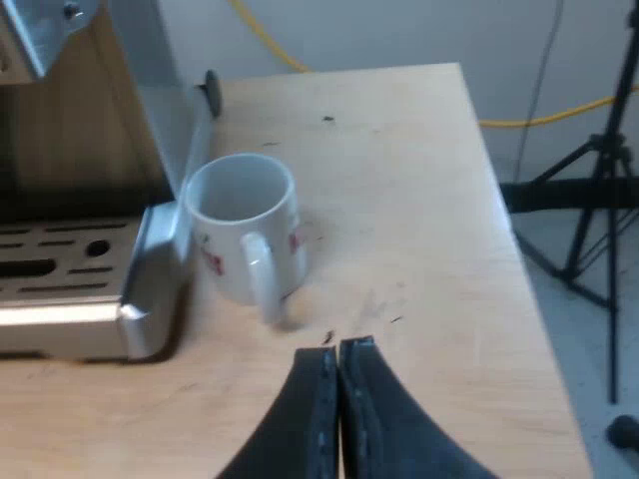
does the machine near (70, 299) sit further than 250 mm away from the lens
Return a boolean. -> True
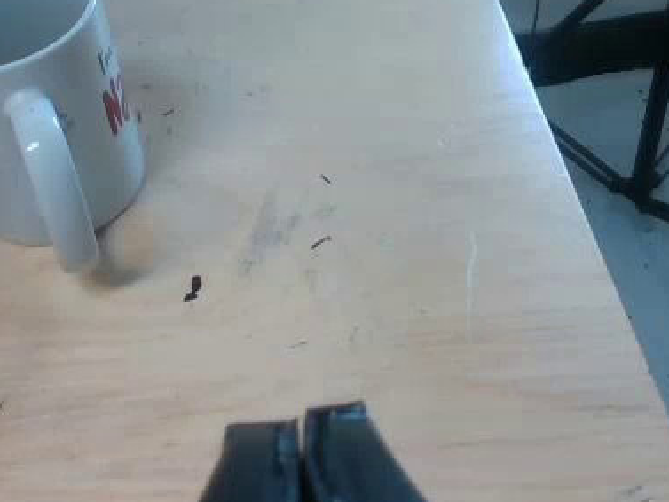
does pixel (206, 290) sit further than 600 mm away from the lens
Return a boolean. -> False
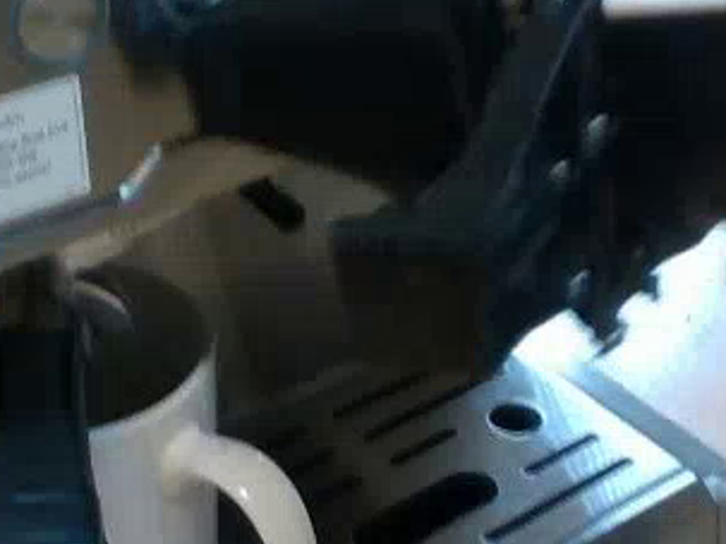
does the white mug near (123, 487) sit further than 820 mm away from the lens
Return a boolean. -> False
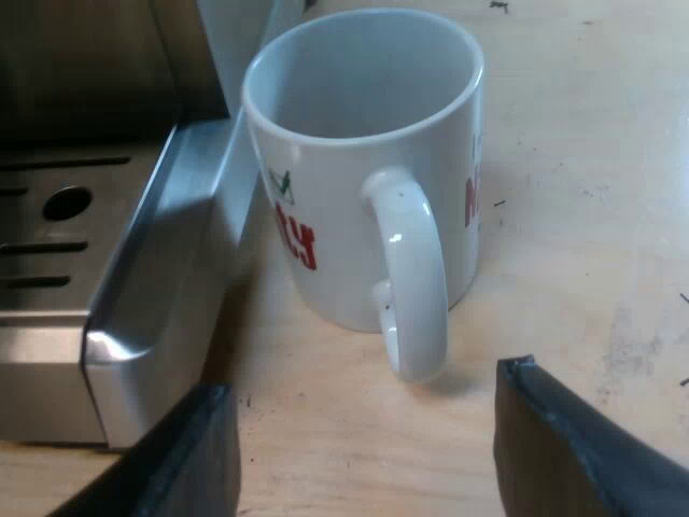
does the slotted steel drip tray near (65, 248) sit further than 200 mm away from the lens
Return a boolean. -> True
